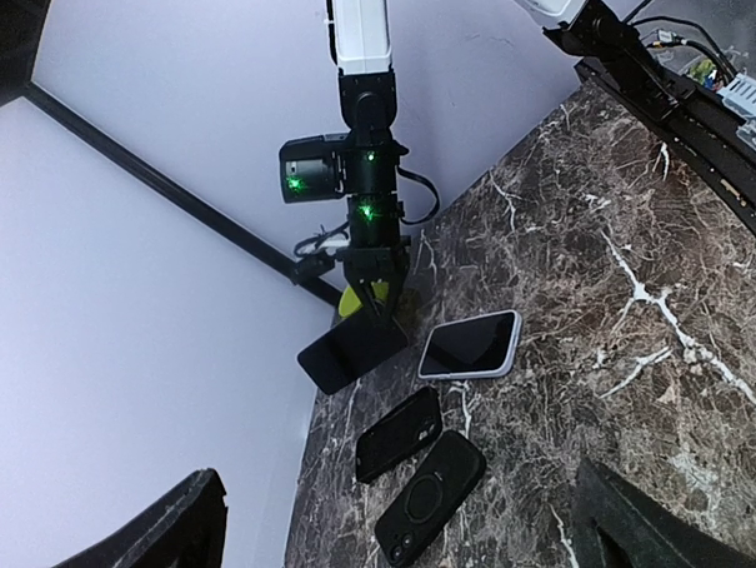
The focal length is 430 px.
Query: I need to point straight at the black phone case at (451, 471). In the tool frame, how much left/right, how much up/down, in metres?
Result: right 0.057 m, down 0.249 m
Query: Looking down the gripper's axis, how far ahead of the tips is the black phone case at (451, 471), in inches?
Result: approx. 8.3 in
